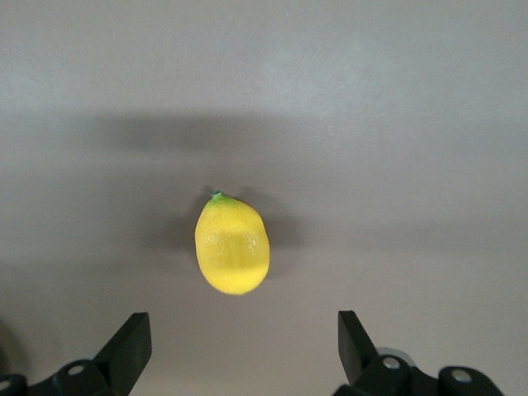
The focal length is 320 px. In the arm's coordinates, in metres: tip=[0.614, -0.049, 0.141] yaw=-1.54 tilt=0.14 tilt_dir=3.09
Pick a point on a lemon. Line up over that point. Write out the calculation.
Lemon: pixel (232, 241)
Going straight down, the gripper lands at: (252, 251)
Error right in the picture ≈ -0.015 m
Error up in the picture ≈ 0.009 m
Picture right, in the arm's axes = (cos(yaw), sin(yaw)) = (cos(-1.54), sin(-1.54)) = (0.031, -1.000)
Picture up, in the arm's axes = (-sin(yaw), cos(yaw)) = (1.000, 0.031)
Move = error right × picture right + error up × picture up = -0.015 × (0.031, -1.000) + 0.009 × (1.000, 0.031) = (0.009, 0.015) m
Goal = tip + move = (0.614, -0.049) + (0.009, 0.015) = (0.623, -0.034) m
Length of the move = √(0.009² + 0.015²) = 0.017 m
Lined up to begin with (within 0.02 m)? 0.017 < 0.02, so yes
